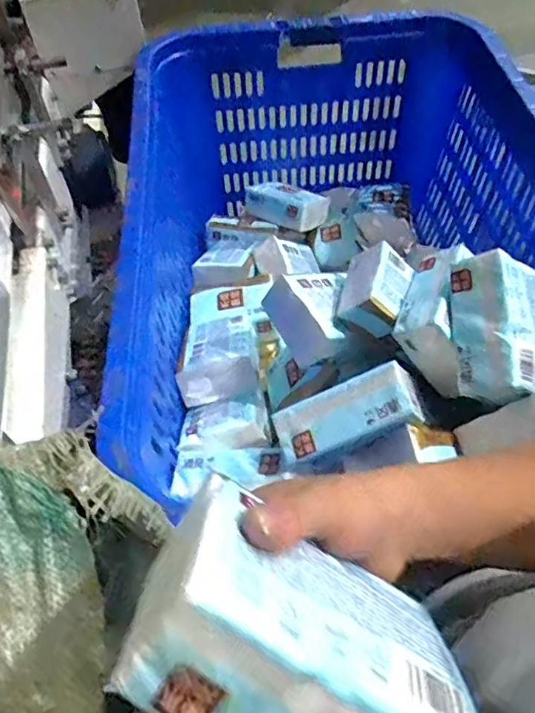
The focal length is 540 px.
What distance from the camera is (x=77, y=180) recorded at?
78.5 centimetres

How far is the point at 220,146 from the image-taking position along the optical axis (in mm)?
883

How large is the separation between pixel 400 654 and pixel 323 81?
0.811m

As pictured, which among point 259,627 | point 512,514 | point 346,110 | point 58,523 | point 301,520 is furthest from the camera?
point 346,110

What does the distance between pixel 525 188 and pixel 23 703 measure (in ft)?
2.173

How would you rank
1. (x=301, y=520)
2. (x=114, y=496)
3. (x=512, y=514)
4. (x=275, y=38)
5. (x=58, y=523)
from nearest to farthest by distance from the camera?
(x=301, y=520), (x=512, y=514), (x=58, y=523), (x=114, y=496), (x=275, y=38)

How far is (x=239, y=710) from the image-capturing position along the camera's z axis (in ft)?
0.627

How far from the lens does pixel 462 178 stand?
2.606 ft

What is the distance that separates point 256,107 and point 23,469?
2.314 ft

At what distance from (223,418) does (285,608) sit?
1.276ft

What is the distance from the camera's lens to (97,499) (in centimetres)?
34.6

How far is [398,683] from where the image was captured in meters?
0.200

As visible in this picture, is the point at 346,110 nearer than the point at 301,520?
No

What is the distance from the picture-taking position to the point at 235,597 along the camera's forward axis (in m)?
0.188

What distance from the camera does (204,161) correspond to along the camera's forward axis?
868 millimetres

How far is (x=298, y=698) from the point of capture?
0.190 metres

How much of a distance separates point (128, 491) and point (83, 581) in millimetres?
61

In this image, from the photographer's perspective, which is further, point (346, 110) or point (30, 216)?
point (346, 110)

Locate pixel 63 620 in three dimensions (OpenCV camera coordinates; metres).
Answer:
(-0.107, 0.136, 0.301)

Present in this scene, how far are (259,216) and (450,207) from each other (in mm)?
315

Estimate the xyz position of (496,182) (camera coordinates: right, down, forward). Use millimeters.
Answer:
(313, -238, 709)

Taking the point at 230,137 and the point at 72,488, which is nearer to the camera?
the point at 72,488

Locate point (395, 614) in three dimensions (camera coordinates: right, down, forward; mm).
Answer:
(53, 105, 235)
